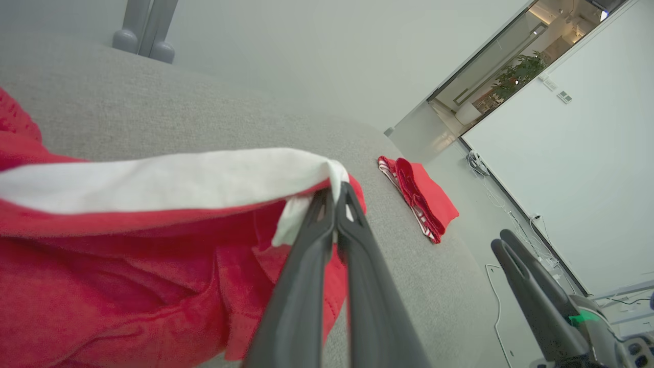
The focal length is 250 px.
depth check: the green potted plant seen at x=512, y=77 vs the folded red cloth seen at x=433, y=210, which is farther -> green potted plant
